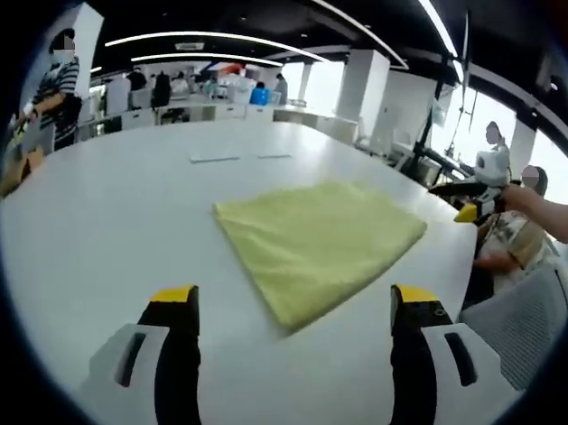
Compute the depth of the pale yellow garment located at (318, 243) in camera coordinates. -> Maybe 0.27 metres.
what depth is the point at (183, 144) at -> 0.53 metres from the camera.
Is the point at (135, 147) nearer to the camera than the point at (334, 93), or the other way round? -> The point at (135, 147) is the nearer one.
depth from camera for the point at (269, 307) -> 0.18 metres.
